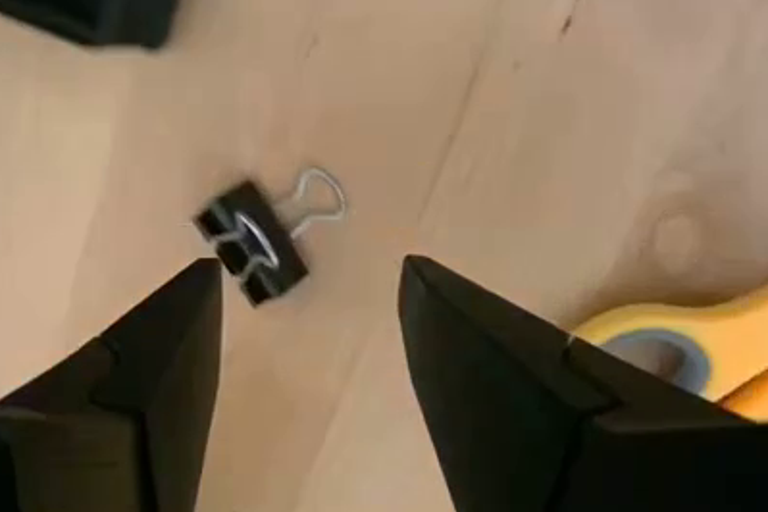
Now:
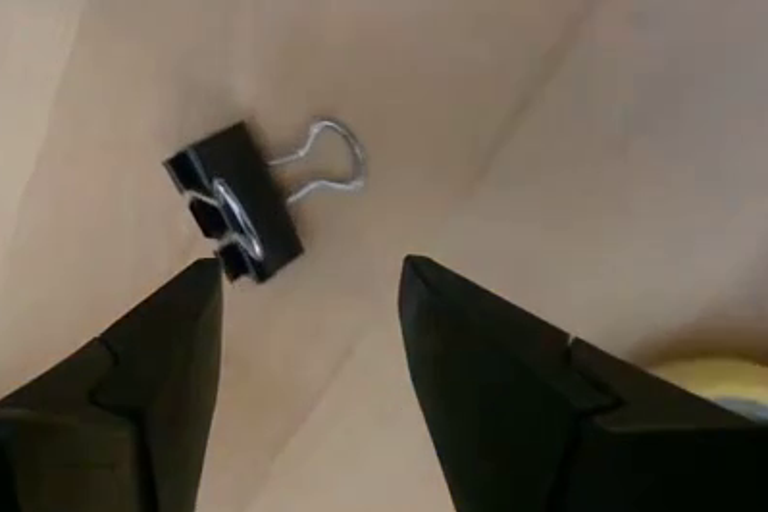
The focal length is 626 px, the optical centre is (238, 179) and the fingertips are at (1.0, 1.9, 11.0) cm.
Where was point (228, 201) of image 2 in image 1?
[250, 227]
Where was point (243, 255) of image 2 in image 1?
[263, 282]
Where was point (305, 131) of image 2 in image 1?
[297, 179]
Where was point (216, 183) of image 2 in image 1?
[239, 217]
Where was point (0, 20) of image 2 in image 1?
[55, 127]
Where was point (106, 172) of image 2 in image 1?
[145, 236]
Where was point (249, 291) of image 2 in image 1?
[269, 314]
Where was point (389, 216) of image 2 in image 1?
[370, 236]
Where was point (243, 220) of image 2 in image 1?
[264, 242]
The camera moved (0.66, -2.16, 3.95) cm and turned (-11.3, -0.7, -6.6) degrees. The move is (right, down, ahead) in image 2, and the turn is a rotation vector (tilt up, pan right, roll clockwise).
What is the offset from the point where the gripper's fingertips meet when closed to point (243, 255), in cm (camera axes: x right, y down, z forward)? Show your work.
In image 1: (263, 282)
Lens distortion: small
Without the rotation = (263, 282) rotated by (11.3, 0.7, 6.6) degrees = (266, 160)
Parallax in y = 160 − 255 = -95 px
Pixels from centre = 160 − 179 = -19 px
Depth = (focal length × move down − pixels from centre × move ahead) ÷ parallax = (626 × (-2.16) − (-19) × 3.95) ÷ (-95) = (-1352.16 − (-75.05)) ÷ (-95) = -1277.11 ÷ (-95) = 13.4 cm
Right of the camera = (x − centre x) × depth ÷ focal length = (243 − 238) × 13.4 ÷ 626 = 0.1 cm
Down from the camera = (y − centre y) × depth ÷ focal length = (255 − 179) × 13.4 ÷ 626 = 1.6 cm
From the fingertips = (right, down, depth) − fingertips = (0.1, 1.6, 13.4) − (1.0, 1.9, 11.0) = (-0.9, -0.3, 2.4) cm
Is that point where the fingertips would close? no
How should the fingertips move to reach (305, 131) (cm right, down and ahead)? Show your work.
In image 1: (297, 179)
Lens distortion: small
Without the rotation = (297, 179) rotated by (11.3, 0.7, 6.6) degrees = (313, 62)
Parallax in y = 62 − 131 = -69 px
Pixels from centre = 62 − 179 = -117 px
Depth = (focal length × move down − pixels from centre × move ahead) ÷ parallax = (626 × (-2.16) − (-117) × 3.95) ÷ (-69) = (-1352.16 − (-462.15)) ÷ (-69) = -890.01 ÷ (-69) = 12.9 cm
Right of the camera = (x − centre x) × depth ÷ focal length = (305 − 238) × 12.9 ÷ 626 = 1.4 cm
Down from the camera = (y − centre y) × depth ÷ focal length = (131 − 179) × 12.9 ÷ 626 = -1.0 cm
From the fingertips = (right, down, depth) − fingertips = (1.4, -1.0, 12.9) − (1.0, 1.9, 11.0) = (0.4, -2.9, 1.9) cm
Is that point where the fingertips would close? no
